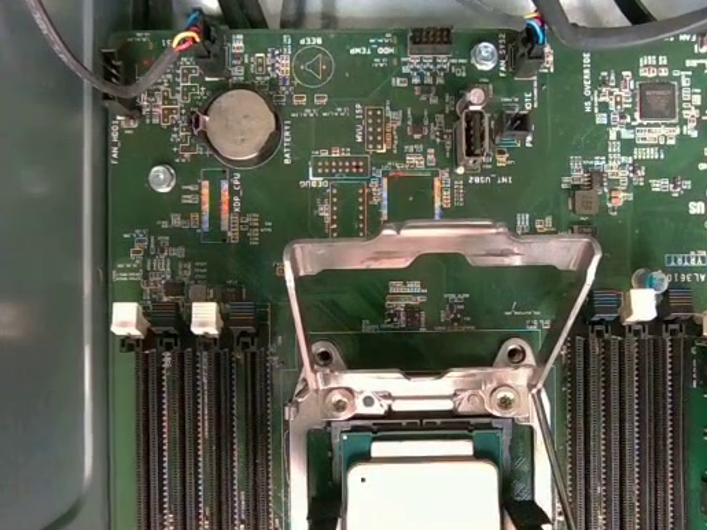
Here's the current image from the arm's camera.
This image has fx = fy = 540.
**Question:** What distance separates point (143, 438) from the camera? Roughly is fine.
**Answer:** 15 cm

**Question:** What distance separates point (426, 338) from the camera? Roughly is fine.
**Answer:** 16 cm

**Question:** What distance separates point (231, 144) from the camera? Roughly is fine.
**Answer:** 16 cm

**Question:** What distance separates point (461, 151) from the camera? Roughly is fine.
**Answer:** 15 cm

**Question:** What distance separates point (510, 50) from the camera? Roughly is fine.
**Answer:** 16 cm

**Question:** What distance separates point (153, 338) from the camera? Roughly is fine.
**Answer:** 15 cm

